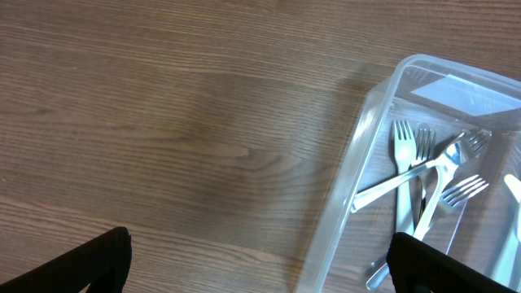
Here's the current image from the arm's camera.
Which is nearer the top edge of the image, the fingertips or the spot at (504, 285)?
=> The fingertips are nearer the top of the image than the spot at (504, 285).
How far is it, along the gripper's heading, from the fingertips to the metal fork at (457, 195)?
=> That'd be 19.4 cm.
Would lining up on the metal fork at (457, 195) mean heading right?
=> Yep
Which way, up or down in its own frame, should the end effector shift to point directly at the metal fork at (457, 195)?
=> It's down in the gripper's frame.
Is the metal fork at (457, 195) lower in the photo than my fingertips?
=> Nope.
